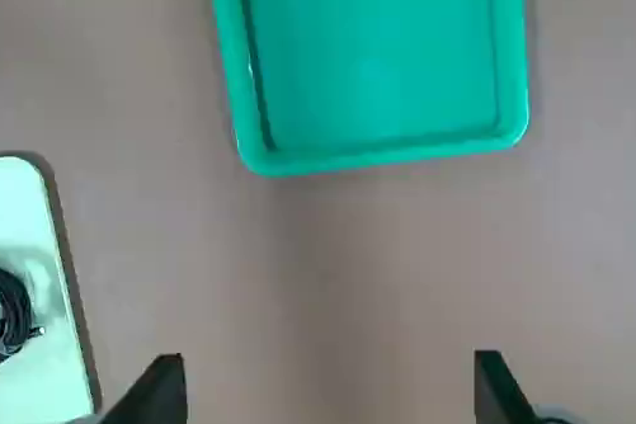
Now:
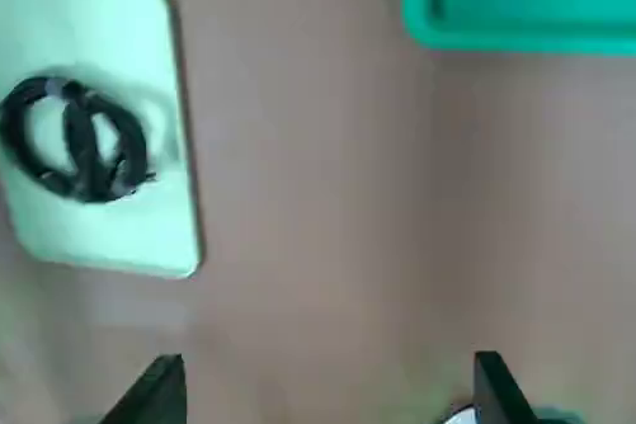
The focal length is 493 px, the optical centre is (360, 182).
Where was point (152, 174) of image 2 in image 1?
[37, 328]
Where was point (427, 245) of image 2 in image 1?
[307, 349]
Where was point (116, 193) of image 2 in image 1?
[1, 355]
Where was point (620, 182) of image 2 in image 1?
[452, 261]
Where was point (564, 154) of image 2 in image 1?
[401, 246]
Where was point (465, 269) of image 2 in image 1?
[346, 365]
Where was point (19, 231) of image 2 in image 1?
out of view
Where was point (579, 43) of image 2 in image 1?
[383, 157]
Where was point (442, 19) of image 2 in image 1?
[275, 153]
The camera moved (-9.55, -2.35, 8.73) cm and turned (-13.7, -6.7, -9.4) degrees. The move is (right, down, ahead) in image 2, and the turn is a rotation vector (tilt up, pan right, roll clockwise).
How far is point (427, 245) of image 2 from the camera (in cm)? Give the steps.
Same point in image 1: (307, 349)
Lens distortion: small
Without the rotation = (307, 349) rotated by (13.7, 6.7, 9.4) degrees = (350, 219)
Parallax in x = 350 − 427 = -77 px
Pixels from centre = 350 − 360 = -10 px
Depth = (focal length × move right − pixels from centre × move ahead) ÷ parallax = (493 × (-9.55) − (-10) × 8.73) ÷ (-77) = (-4708.15 − (-87.3)) ÷ (-77) = -4620.85 ÷ (-77) = 60.0 cm
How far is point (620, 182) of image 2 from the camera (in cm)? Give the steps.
Same point in image 1: (452, 261)
Lens distortion: small
Without the rotation = (452, 261) rotated by (13.7, 6.7, 9.4) degrees = (507, 162)
Parallax in x = 507 − 620 = -113 px
Pixels from centre = 507 − 360 = 147 px
Depth = (focal length × move right − pixels from centre × move ahead) ÷ parallax = (493 × (-9.55) − 147 × 8.73) ÷ (-113) = (-4708.15 − 1283.31) ÷ (-113) = -5991.46 ÷ (-113) = 53.0 cm
